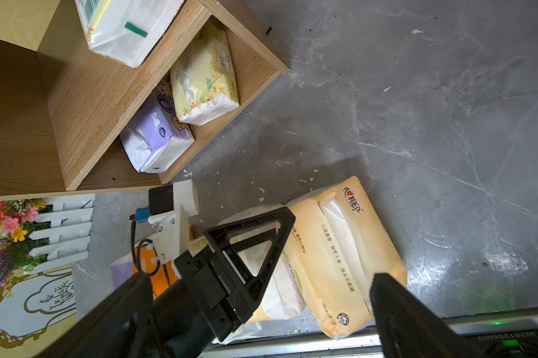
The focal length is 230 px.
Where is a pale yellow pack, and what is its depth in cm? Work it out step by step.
Position in the image: (338, 248)
Edge pixels: (297, 280), (386, 232)
Size in pixels = √((386 - 297)² + (280 - 232)²) = 101 px
Physical size ≈ 11.2 cm
Distance from the camera = focal length · physical size / size in pixels = 230 · 11.2 / 101 = 25.5 cm
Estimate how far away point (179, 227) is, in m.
0.223
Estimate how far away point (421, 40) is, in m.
0.273
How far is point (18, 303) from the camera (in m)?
0.590
